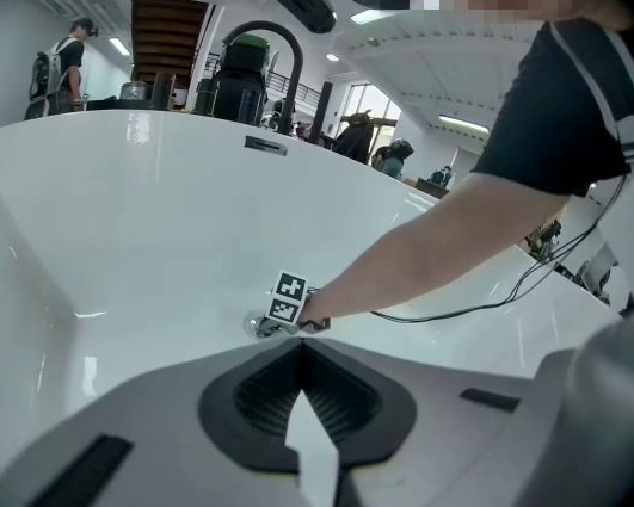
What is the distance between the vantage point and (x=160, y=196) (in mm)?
282

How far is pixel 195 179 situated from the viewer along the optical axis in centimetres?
31.5

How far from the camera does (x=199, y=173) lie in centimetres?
31.6

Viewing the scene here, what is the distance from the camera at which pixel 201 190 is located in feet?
1.092

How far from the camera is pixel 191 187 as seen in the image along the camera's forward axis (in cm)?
31.7

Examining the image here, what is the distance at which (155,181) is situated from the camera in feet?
0.866

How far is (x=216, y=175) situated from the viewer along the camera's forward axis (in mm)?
340

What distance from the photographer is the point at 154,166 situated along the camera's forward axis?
0.251 metres
